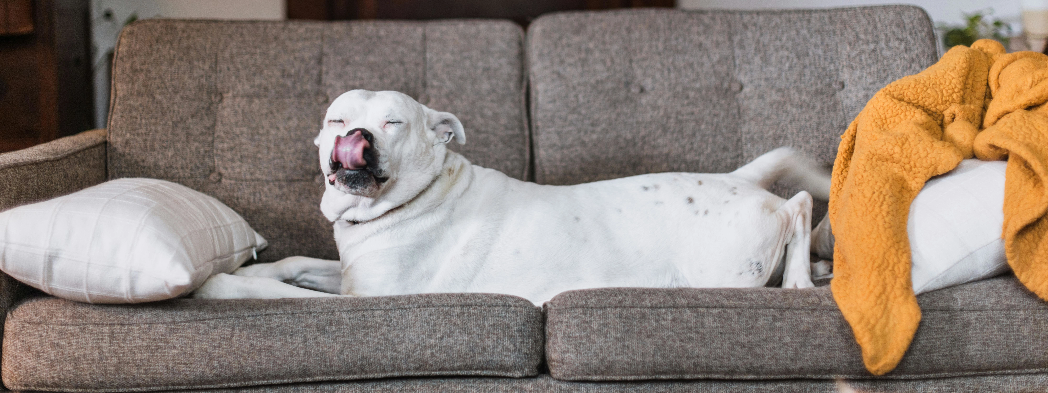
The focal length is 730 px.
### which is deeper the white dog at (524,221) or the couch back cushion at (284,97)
the couch back cushion

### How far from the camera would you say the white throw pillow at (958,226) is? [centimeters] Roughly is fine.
87 cm

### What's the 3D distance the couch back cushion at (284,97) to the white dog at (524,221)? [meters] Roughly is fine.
0.51 m

